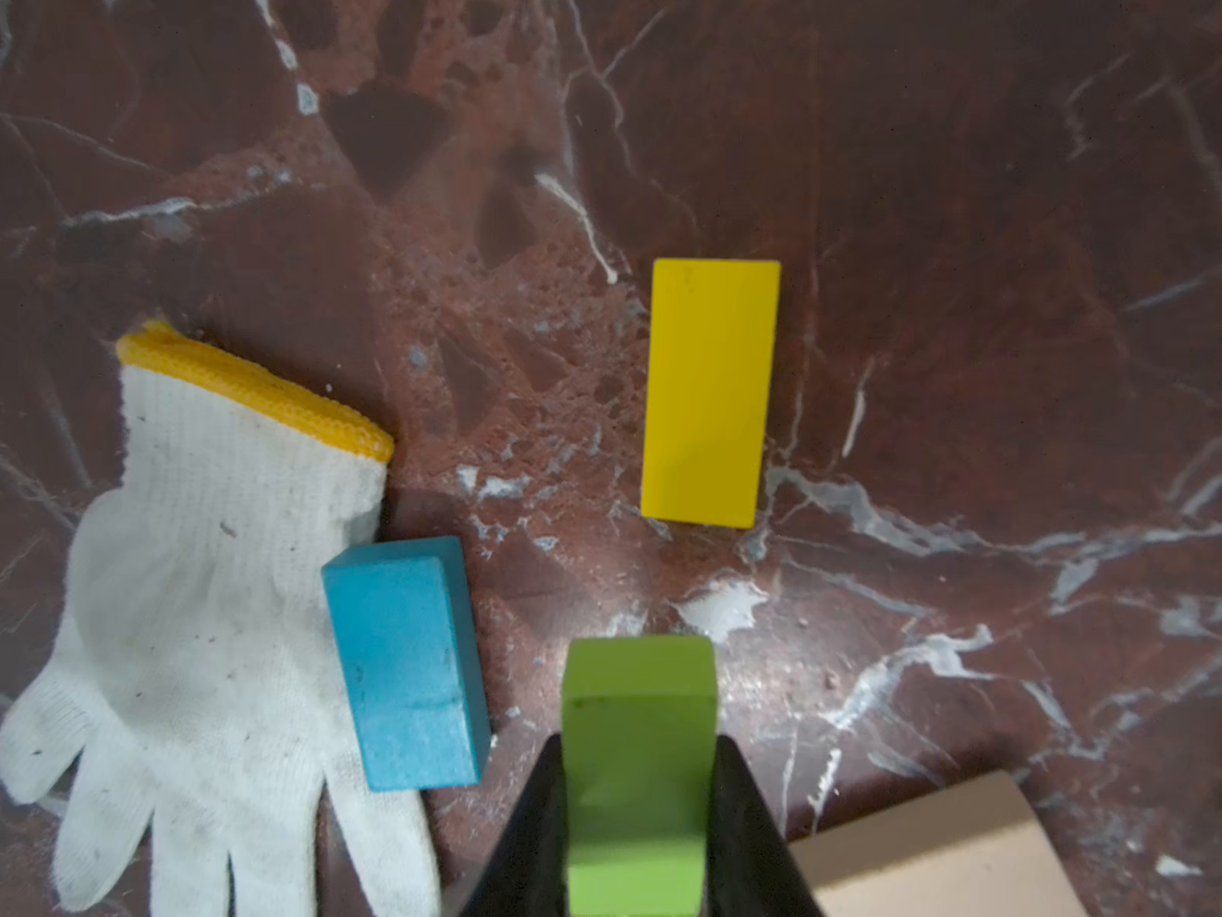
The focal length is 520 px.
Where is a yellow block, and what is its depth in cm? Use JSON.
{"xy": [707, 393], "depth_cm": 10.4}
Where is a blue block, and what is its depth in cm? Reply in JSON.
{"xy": [408, 663], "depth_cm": 12.8}
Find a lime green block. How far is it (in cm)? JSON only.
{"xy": [638, 699], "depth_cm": 7.8}
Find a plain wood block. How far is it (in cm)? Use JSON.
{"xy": [926, 849], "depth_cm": 11.7}
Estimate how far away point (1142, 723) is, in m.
0.115
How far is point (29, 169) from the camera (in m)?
0.136
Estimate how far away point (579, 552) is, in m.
0.131
